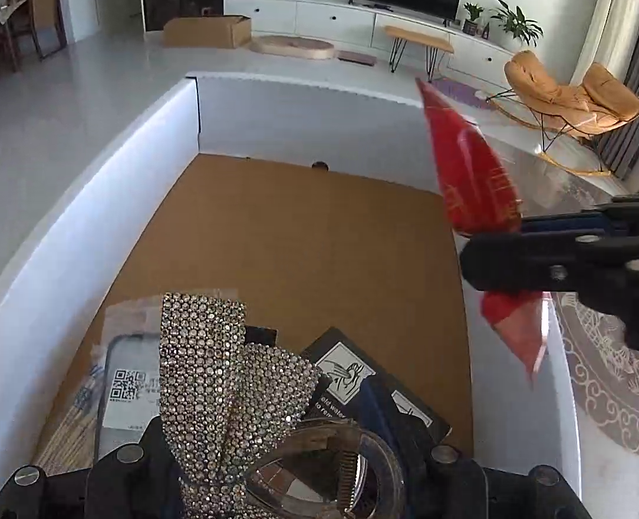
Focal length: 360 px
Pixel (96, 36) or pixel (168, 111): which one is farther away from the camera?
pixel (96, 36)
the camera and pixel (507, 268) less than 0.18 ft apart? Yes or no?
no
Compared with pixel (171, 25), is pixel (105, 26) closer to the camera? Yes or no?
no
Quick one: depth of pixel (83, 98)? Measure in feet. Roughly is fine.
6 ft
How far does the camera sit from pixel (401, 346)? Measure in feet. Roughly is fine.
1 ft
